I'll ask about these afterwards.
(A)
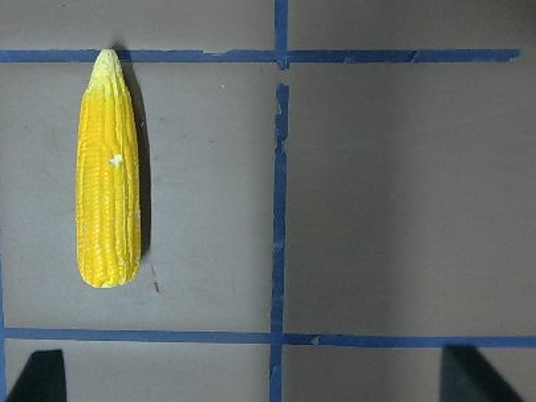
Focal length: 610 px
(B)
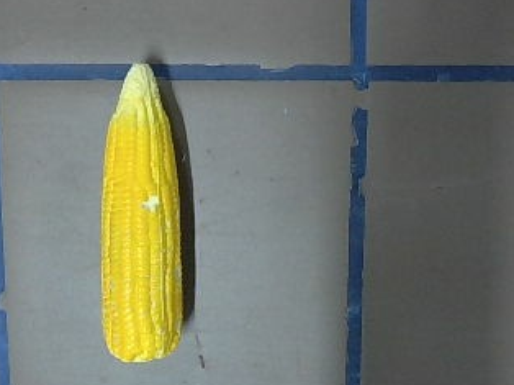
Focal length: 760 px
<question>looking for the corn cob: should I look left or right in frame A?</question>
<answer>left</answer>
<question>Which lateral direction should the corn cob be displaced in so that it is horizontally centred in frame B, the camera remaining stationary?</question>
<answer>right</answer>
